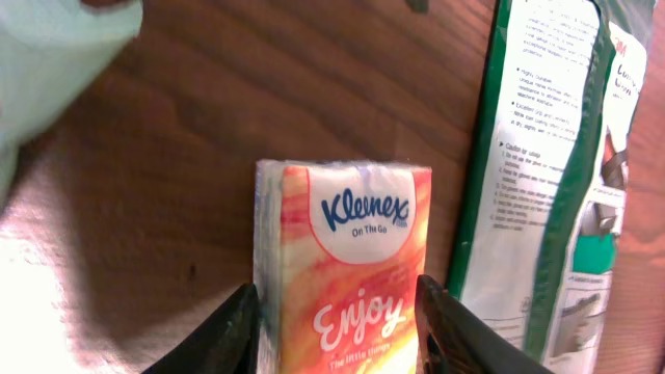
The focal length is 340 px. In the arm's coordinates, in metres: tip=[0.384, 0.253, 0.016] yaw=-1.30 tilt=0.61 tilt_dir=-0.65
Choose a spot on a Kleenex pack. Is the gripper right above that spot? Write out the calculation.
Kleenex pack: pixel (348, 229)
Spot straight below the gripper: (328, 309)
Offset right in the picture: about 0.000 m
Offset up in the picture: about 0.024 m
Picture right, in the arm's axes = (cos(yaw), sin(yaw)) = (cos(-1.30), sin(-1.30)) = (0.267, -0.964)
Picture up, in the arm's axes = (-sin(yaw), cos(yaw)) = (0.964, 0.267)
Move = offset right * picture right + offset up * picture up = 0.000 * (0.267, -0.964) + 0.024 * (0.964, 0.267) = (0.023, 0.006) m
New position = tip + move = (0.384, 0.253) + (0.023, 0.006) = (0.407, 0.259) m
Distance to move = sqrt(0.023^2 + 0.006^2) = 0.024 m
Lined up (within 0.02 m)? 0.024 >= 0.02, so no
